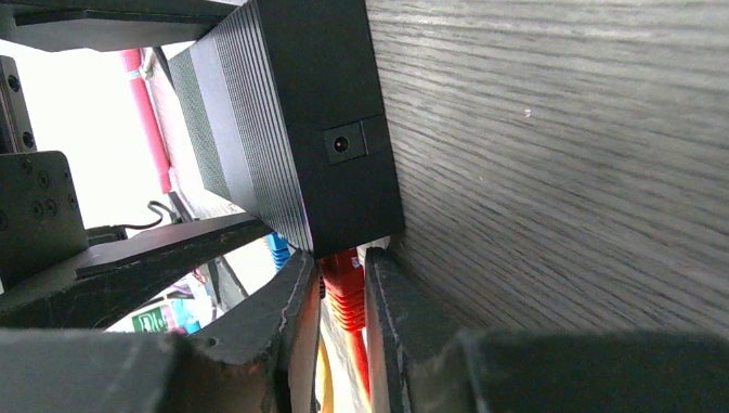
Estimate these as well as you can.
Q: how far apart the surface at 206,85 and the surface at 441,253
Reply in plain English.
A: approx 11 centimetres
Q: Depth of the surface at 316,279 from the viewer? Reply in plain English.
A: Around 13 centimetres.
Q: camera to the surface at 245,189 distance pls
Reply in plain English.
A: About 17 centimetres from the camera.
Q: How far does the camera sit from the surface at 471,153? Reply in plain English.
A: I'd say 10 centimetres.
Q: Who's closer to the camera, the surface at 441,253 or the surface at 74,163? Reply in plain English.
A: I'd say the surface at 441,253.
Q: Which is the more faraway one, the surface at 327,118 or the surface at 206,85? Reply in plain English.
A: Probably the surface at 206,85.
